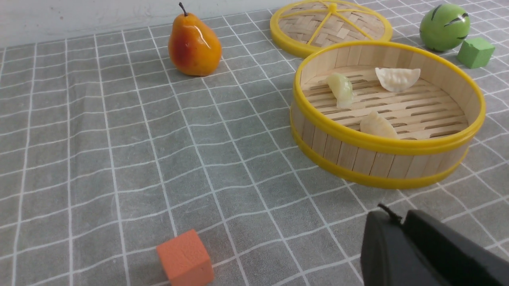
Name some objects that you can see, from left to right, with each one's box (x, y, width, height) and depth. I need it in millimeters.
orange block: [156, 229, 58, 57]; 292 mm
orange pear: [168, 2, 54, 74]; 510 mm
woven steamer lid: [270, 0, 122, 58]; 621 mm
bamboo steamer basket: [290, 41, 196, 148]; 437 mm
white dumpling: [326, 73, 28, 35]; 454 mm
white dumpling: [360, 110, 39, 29]; 395 mm
white dumpling: [375, 68, 46, 25]; 475 mm
green block: [457, 37, 38, 32]; 558 mm

